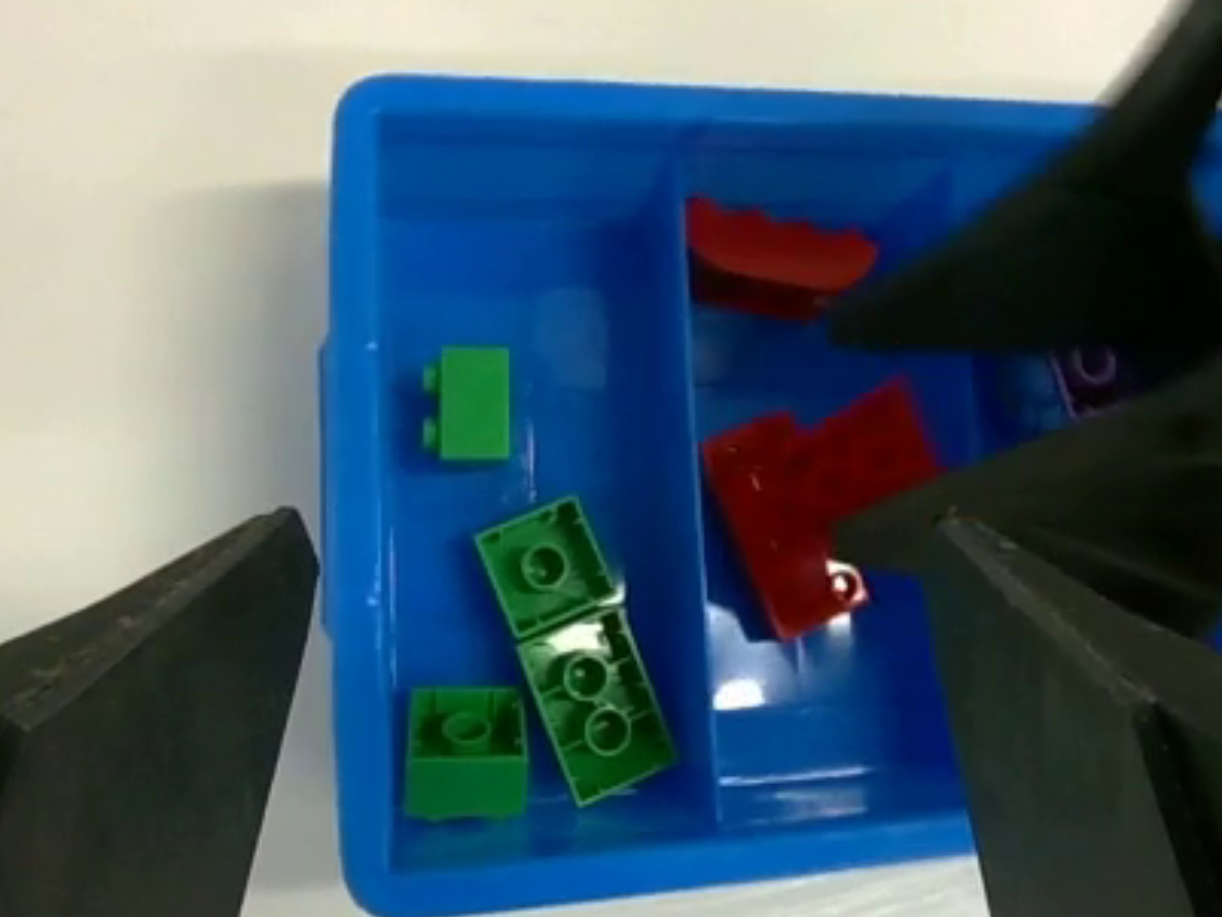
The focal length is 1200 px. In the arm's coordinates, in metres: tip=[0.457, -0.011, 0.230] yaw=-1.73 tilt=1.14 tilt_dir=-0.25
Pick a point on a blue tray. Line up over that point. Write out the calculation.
Blue tray: at (504, 211)
Spot straight below the gripper: (505, 637)
Error right in the picture ≈ -0.004 m
Error up in the picture ≈ 0.130 m
Picture right, in the arm's axes = (cos(yaw), sin(yaw)) = (cos(-1.73), sin(-1.73)) = (-0.159, -0.987)
Picture up, in the arm's axes = (-sin(yaw), cos(yaw)) = (0.987, -0.159)
Move = error right · picture right + error up · picture up = -0.004 · (-0.159, -0.987) + 0.130 · (0.987, -0.159) = (0.129, -0.017) m
New position = tip + move = (0.457, -0.011) + (0.129, -0.017) = (0.586, -0.028) m
Length of the move = √(0.129² + (-0.017)²) = 0.130 m
Lined up before moving (within 0.02 m)? 0.130 ≥ 0.02, so no
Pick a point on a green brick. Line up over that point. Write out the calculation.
Green brick: at (467, 379)
Spot straight below the gripper: (505, 637)
Error right in the picture ≈ -0.013 m
Error up in the picture ≈ 0.071 m
Picture right, in the arm's axes = (cos(yaw), sin(yaw)) = (cos(-1.73), sin(-1.73)) = (-0.159, -0.987)
Picture up, in the arm's axes = (-sin(yaw), cos(yaw)) = (0.987, -0.159)
Move = error right · picture right + error up · picture up = -0.013 · (-0.159, -0.987) + 0.071 · (0.987, -0.159) = (0.072, 0.002) m
New position = tip + move = (0.457, -0.011) + (0.072, 0.002) = (0.529, -0.009) m
Length of the move = √(0.072² + 0.002²) = 0.072 m
Lined up before moving (within 0.02 m)? 0.072 ≥ 0.02, so no
